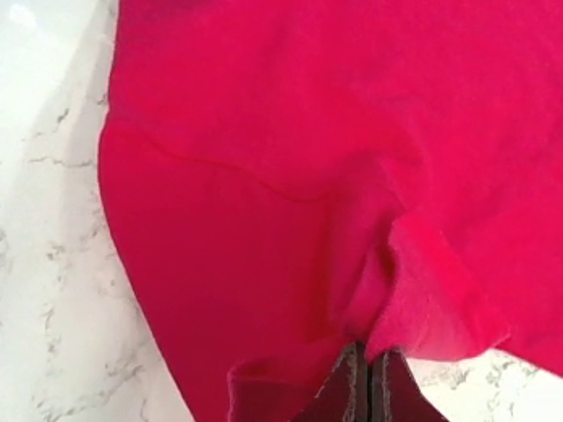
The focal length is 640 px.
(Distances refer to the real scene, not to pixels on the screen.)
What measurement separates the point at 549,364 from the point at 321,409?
0.250m

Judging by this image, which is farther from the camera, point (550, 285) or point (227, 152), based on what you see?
point (550, 285)

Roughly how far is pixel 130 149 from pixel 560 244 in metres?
0.230

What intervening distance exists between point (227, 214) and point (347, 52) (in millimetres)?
109

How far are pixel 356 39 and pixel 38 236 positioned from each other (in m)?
0.176

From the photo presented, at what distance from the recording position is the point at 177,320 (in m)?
0.244

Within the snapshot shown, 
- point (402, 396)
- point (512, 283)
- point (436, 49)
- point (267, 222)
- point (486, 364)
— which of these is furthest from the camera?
point (436, 49)

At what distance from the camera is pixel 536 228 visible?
335mm

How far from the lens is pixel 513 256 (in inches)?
12.78

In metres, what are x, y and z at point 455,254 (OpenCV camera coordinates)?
(0.087, 0.022, 0.309)

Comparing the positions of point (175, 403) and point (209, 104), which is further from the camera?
point (209, 104)

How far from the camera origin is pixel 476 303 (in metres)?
0.302

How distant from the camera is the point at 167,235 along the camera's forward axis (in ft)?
0.837

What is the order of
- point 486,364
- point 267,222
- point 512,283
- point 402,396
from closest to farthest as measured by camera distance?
point 402,396, point 267,222, point 486,364, point 512,283

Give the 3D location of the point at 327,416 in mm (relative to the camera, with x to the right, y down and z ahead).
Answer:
(7, 32, 97)

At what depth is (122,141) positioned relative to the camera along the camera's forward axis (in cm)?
26.1

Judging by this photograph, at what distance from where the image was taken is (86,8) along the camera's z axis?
28.3 centimetres

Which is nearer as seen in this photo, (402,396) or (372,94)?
(402,396)

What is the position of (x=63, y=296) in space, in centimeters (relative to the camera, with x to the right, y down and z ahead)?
(-7.7, 3.1, 23.8)

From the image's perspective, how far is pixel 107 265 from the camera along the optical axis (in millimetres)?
247

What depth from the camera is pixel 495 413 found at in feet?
0.936

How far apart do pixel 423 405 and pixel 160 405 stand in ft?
0.509

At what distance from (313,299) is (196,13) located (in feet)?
0.429
